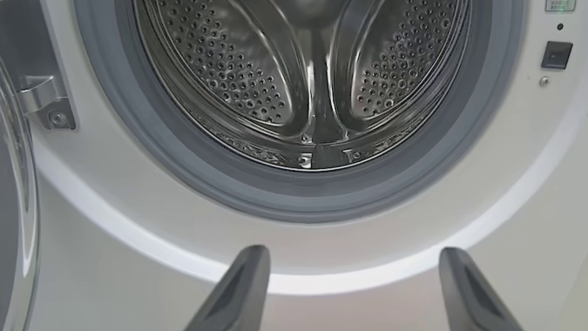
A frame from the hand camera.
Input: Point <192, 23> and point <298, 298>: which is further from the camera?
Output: Point <192, 23>.
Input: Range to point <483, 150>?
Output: 0.365 m.
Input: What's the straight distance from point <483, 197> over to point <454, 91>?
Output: 0.104 m.
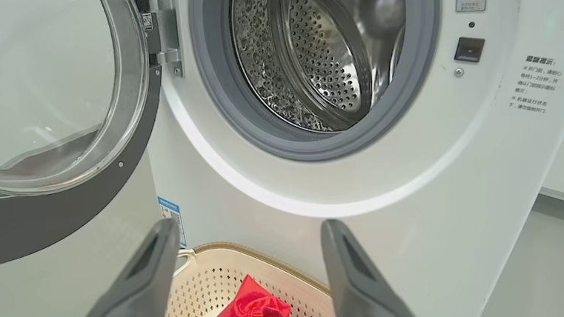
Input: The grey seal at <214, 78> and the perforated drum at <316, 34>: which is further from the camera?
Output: The perforated drum.
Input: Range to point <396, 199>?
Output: 0.448 m.
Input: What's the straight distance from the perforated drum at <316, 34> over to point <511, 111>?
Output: 0.567 m.
